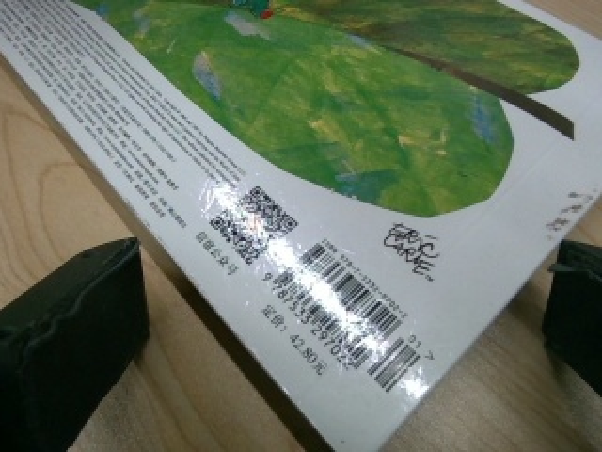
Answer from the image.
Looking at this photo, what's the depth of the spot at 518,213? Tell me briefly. About 4.0 inches from the camera.
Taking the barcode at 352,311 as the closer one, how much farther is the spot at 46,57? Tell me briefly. Something like 1.7 inches.
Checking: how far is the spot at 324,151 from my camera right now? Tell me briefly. The depth is 4.4 inches.
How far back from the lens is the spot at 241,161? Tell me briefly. The spot at 241,161 sits about 4.4 inches away.
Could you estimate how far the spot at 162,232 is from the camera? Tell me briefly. 4.0 inches or so.
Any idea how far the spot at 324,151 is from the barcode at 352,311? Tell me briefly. I'd say 1.8 inches.
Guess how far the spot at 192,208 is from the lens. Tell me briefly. Maybe 4.1 inches.
